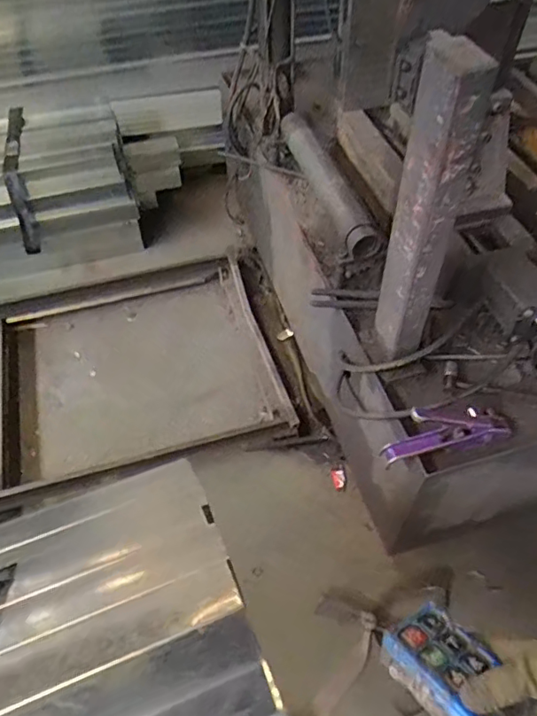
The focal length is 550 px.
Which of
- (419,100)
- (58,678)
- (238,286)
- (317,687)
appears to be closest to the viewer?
(58,678)

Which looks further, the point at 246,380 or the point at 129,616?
the point at 246,380

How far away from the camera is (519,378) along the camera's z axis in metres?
1.169

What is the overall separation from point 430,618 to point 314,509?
1.025m

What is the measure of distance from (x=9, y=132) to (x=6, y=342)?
0.829m

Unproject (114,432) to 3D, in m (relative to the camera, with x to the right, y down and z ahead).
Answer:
(-0.482, 0.235, 1.737)

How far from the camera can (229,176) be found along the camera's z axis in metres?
2.327

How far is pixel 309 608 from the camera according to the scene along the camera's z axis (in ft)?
4.475

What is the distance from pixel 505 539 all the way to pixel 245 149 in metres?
1.410

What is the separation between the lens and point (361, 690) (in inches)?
49.93

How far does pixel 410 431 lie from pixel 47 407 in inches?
47.71

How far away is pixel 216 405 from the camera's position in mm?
1701

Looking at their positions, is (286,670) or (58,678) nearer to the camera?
(58,678)

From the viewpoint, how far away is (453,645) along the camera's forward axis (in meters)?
0.516

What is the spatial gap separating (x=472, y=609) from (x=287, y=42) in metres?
1.559

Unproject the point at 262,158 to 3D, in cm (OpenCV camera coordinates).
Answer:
(-1.8, -63.8, 177.0)

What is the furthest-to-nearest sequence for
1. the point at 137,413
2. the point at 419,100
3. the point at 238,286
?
the point at 238,286 → the point at 137,413 → the point at 419,100

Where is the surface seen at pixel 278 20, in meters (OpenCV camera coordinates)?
(0.027, -0.908, 1.492)

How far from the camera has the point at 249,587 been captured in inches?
54.03

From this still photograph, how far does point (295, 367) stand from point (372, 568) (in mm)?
657

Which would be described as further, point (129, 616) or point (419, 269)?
point (419, 269)

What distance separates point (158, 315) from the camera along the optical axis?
201.5 centimetres

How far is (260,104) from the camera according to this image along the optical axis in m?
1.726
